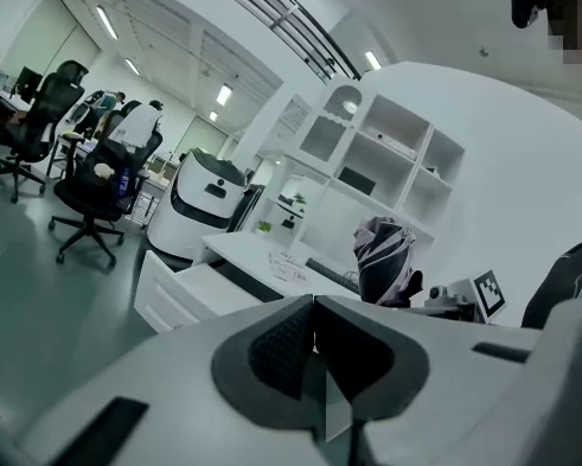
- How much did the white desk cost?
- The photo can't tell me that.
- is the point at column 314, row 101 behind the point at column 166, row 261 depth-wise
- yep
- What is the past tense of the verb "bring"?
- Brought
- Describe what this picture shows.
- It is a tilted wide-angle view of an office-like room, with a dark gripper in front, a white desk with shelves and an open drawer, and black wheeled chairs on the left.
- Say the depth of the umbrella at column 387, row 256.
- roughly 0.202 meters
- Depth order question: does the point at column 417, row 195 come after the point at column 158, row 236 going away from the camera?
- nope
- Distance of the point at column 430, row 186 from the lens?
- roughly 0.908 meters
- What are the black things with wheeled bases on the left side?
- They are office chairs.
